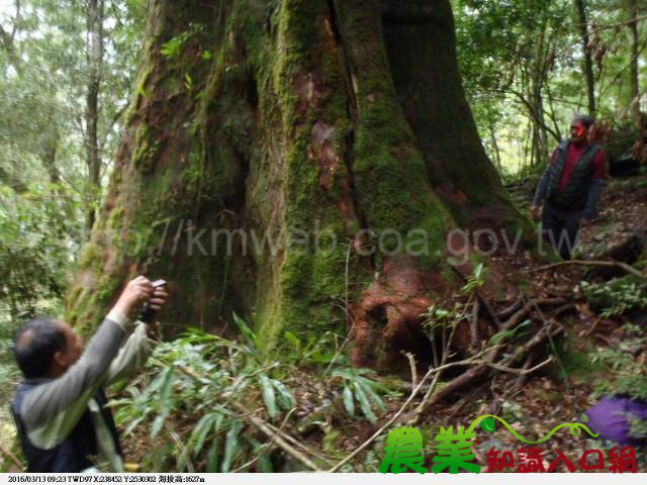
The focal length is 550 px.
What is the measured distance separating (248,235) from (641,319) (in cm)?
361

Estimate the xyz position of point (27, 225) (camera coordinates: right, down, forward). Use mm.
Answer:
(-3571, -201, 6680)

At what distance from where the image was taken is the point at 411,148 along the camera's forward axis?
502 centimetres

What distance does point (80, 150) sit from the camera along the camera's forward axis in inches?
591

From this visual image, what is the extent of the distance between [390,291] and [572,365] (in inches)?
57.3

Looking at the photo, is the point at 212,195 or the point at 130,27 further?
the point at 130,27

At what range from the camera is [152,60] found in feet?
19.9

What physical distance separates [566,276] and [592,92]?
7066 mm

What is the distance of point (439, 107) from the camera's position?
19.8 feet

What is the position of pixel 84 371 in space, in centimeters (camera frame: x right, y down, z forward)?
(-102, 55, 236)

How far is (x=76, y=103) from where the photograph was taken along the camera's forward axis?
1367 cm

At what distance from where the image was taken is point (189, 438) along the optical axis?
3.56 metres

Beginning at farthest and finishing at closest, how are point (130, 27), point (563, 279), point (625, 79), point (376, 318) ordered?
point (625, 79)
point (130, 27)
point (563, 279)
point (376, 318)

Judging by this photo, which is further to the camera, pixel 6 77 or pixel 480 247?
pixel 6 77

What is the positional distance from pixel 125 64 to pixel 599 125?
12.0m

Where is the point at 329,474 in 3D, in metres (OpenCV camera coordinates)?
(0.03, 1.29, 3.08)

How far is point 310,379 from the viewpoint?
4039 mm

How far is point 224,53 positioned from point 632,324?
15.1ft

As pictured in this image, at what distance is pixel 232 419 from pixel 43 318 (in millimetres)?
1366

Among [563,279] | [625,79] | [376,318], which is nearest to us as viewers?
[376,318]

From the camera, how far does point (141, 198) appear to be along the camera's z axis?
18.7 feet

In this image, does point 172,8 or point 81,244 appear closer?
point 172,8

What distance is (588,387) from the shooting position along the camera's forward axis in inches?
155
